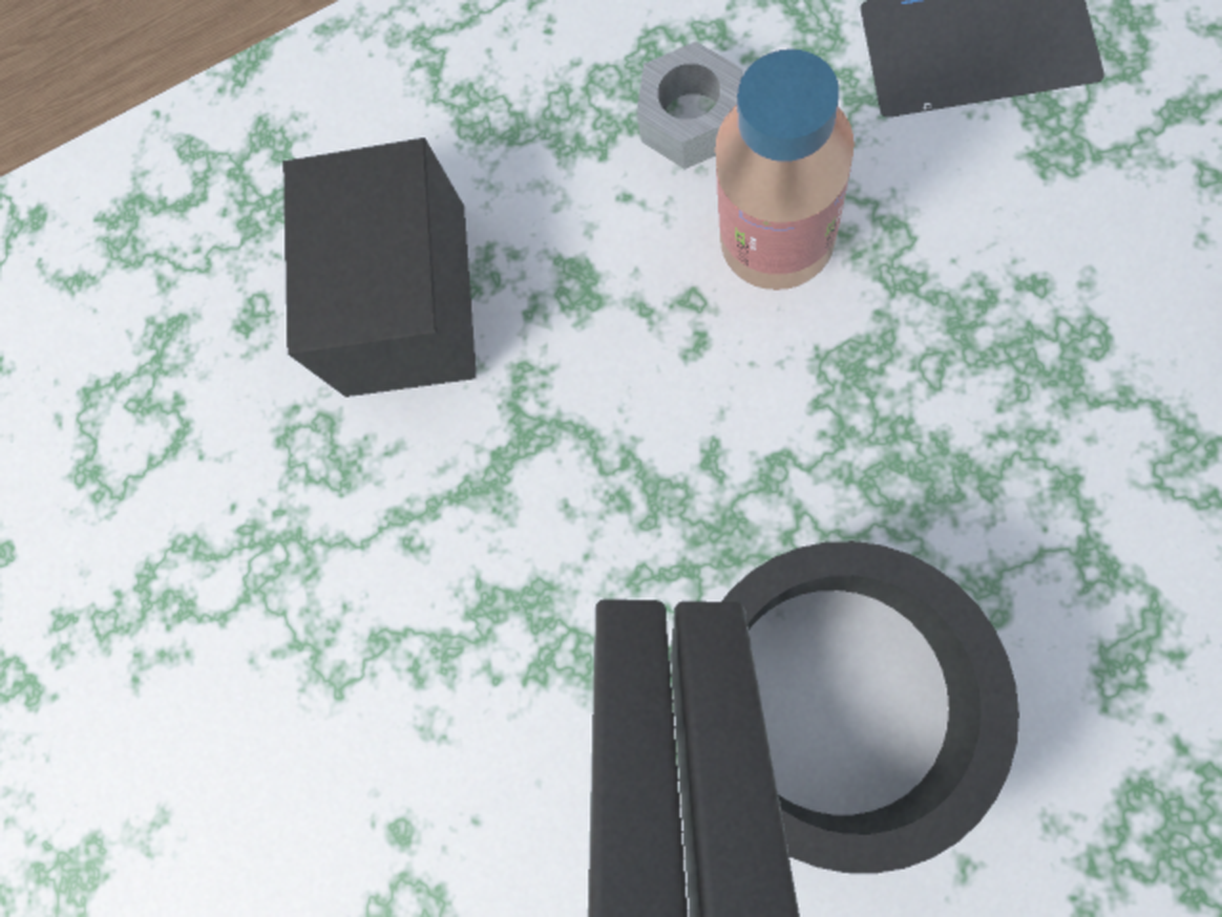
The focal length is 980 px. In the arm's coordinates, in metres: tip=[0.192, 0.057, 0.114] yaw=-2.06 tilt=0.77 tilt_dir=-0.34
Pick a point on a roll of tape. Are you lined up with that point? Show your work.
Roll of tape: pixel (969, 696)
Where the gripper would land if lowered vertically: (710, 663)
Gap right in the picture ≈ 0.079 m
Gap up in the picture ≈ -0.009 m
Picture right, in the arm's axes = (cos(yaw), sin(yaw)) = (cos(-2.06), sin(-2.06)) = (-0.470, -0.883)
Picture up, in the arm's axes = (-sin(yaw), cos(yaw)) = (0.883, -0.470)
Move = gap right * picture right + gap up * picture up = 0.079 * (-0.470, -0.883) + (-0.009) * (0.883, -0.470) = (-0.045, -0.066) m
New position = tip + move = (0.192, 0.057) + (-0.045, -0.066) = (0.147, -0.009) m
Length of the move = sqrt((-0.045)^2 + (-0.066)^2) = 0.080 m
Lined up (within 0.02 m)? 0.080 >= 0.02, so no
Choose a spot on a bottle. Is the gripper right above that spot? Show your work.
Bottle: pixel (783, 170)
Where the gripper would land if lowered vertically: (710, 663)
Gap right in the picture ≈ 0.024 m
Gap up in the picture ≈ 0.149 m
Picture right, in the arm's axes = (cos(yaw), sin(yaw)) = (cos(-2.06), sin(-2.06)) = (-0.470, -0.883)
Picture up, in the arm's axes = (-sin(yaw), cos(yaw)) = (0.883, -0.470)
Move = gap right * picture right + gap up * picture up = 0.024 * (-0.470, -0.883) + 0.149 * (0.883, -0.470) = (0.120, -0.091) m
New position = tip + move = (0.192, 0.057) + (0.120, -0.091) = (0.312, -0.034) m
Length of the move = sqrt(0.120^2 + (-0.091)^2) = 0.151 m
Lined up (within 0.02 m)? 0.151 >= 0.02, so no
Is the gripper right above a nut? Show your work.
Nut: pixel (678, 83)
Where the gripper would land if lowered vertically: (710, 663)
Gap right in the picture ≈ -0.013 m
Gap up in the picture ≈ 0.229 m
Picture right, in the arm's axes = (cos(yaw), sin(yaw)) = (cos(-2.06), sin(-2.06)) = (-0.470, -0.883)
Picture up, in the arm's axes = (-sin(yaw), cos(yaw)) = (0.883, -0.470)
Move = gap right * picture right + gap up * picture up = -0.013 * (-0.470, -0.883) + 0.229 * (0.883, -0.470) = (0.208, -0.096) m
New position = tip + move = (0.192, 0.057) + (0.208, -0.096) = (0.400, -0.039) m
Length of the move = sqrt(0.208^2 + (-0.096)^2) = 0.229 m
Lined up (within 0.02 m)? 0.229 >= 0.02, so no
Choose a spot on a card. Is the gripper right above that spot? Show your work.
Card: pixel (976, 50)
Where the gripper would land if lowered vertically: (710, 663)
Gap right in the picture ≈ 0.105 m
Gap up in the picture ≈ 0.242 m
Picture right, in the arm's axes = (cos(yaw), sin(yaw)) = (cos(-2.06), sin(-2.06)) = (-0.470, -0.883)
Picture up, in the arm's axes = (-sin(yaw), cos(yaw)) = (0.883, -0.470)
Move = gap right * picture right + gap up * picture up = 0.105 * (-0.470, -0.883) + 0.242 * (0.883, -0.470) = (0.164, -0.206) m
New position = tip + move = (0.192, 0.057) + (0.164, -0.206) = (0.356, -0.149) m
Length of the move = sqrt(0.164^2 + (-0.206)^2) = 0.263 m
Lined up (within 0.02 m)? 0.263 >= 0.02, so no
